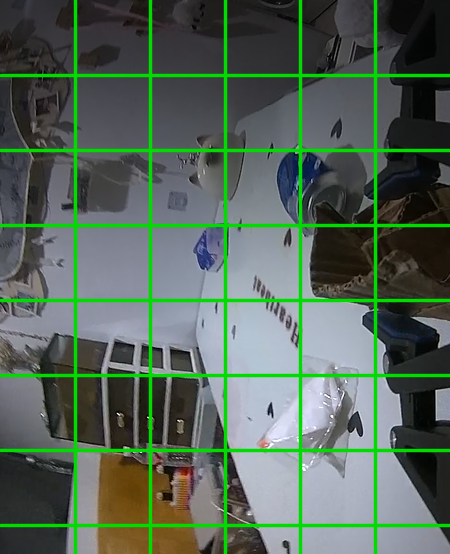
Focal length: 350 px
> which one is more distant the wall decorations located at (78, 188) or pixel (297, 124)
the wall decorations located at (78, 188)
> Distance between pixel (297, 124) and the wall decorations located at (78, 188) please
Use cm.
67.6 centimetres
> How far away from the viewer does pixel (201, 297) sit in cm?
114.4 centimetres
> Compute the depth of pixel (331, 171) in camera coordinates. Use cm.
31.5 centimetres
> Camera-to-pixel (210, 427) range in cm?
92.9 centimetres
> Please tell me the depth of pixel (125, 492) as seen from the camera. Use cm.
109.0 centimetres
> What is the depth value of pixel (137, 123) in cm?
94.5 centimetres
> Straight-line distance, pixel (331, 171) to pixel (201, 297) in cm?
86.5 centimetres
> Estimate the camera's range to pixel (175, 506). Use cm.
105.7 centimetres
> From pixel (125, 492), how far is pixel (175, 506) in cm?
19.3 centimetres
